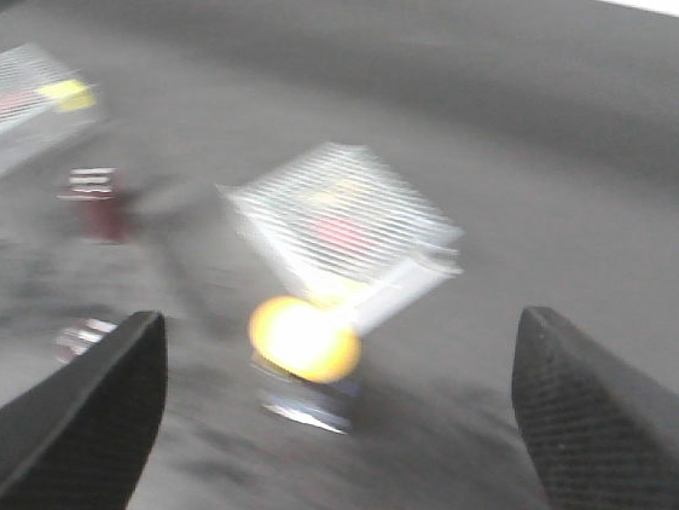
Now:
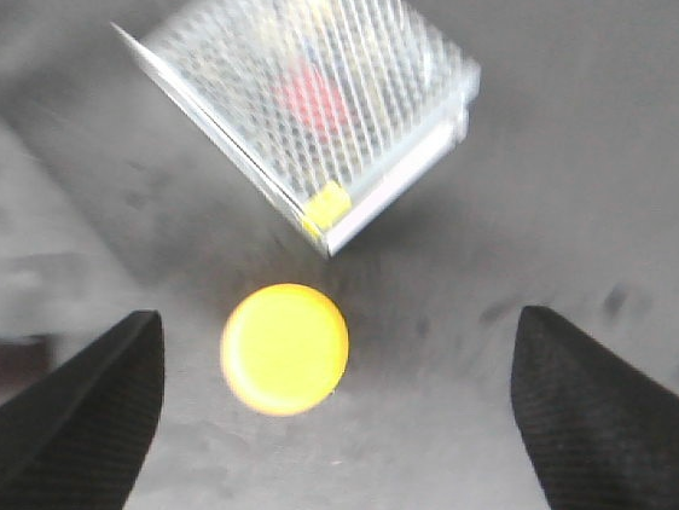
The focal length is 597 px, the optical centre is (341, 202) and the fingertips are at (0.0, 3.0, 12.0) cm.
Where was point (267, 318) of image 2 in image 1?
[292, 321]
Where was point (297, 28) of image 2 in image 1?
[334, 195]
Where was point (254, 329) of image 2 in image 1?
[282, 325]
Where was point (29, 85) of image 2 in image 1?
[169, 219]
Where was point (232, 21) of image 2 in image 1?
[291, 187]
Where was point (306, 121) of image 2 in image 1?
[335, 244]
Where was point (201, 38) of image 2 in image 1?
[270, 194]
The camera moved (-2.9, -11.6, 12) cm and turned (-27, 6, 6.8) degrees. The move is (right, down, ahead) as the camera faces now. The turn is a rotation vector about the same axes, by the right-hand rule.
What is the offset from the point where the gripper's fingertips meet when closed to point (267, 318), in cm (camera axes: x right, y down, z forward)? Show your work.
Same point in image 1: (292, 321)
Lens distortion: small
Without the rotation = (292, 321) rotated by (27, -6, -6.8) degrees = (224, 43)
Shift in y = 43 - 318 = -275 px
Pixels from centre = 43 - 202 = -159 px
Depth = (focal length × move down - pixels from centre × move ahead) / shift = (597 × (-11.6) - (-159) × 12) / (-275) = (-6925.2 - (-1908)) / (-275) = -5017.2 / (-275) = 18.2 cm
Right of the camera = (x - centre x) × depth / focal length = (267 - 341) × 18.2 / 597 = -2.3 cm
Down from the camera = (y - centre y) × depth / focal length = (318 - 202) × 18.2 / 597 = 3.5 cm
From the fingertips = (right, down, depth) - fingertips = (-2.3, 3.5, 18.2) - (0.0, 3.0, 12.0) = (-2.3, 0.5, 6.2) cm
Is that point where the fingertips would close? no
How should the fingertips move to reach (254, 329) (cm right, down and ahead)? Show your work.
Same point in image 1: (282, 325)
Lens distortion: small
Without the rotation = (282, 325) rotated by (27, -6, -6.8) degrees = (214, 49)
Shift in y = 49 - 329 = -280 px
Pixels from centre = 49 - 202 = -153 px
Depth = (focal length × move down - pixels from centre × move ahead) / shift = (597 × (-11.6) - (-153) × 12) / (-280) = (-6925.2 - (-1836)) / (-280) = -5089.2 / (-280) = 18.2 cm
Right of the camera = (x - centre x) × depth / focal length = (254 - 341) × 18.2 / 597 = -2.7 cm
Down from the camera = (y - centre y) × depth / focal length = (329 - 202) × 18.2 / 597 = 3.9 cm
From the fingertips = (right, down, depth) - fingertips = (-2.7, 3.9, 18.2) - (0.0, 3.0, 12.0) = (-2.7, 0.9, 6.2) cm
Is that point where the fingertips would close? no
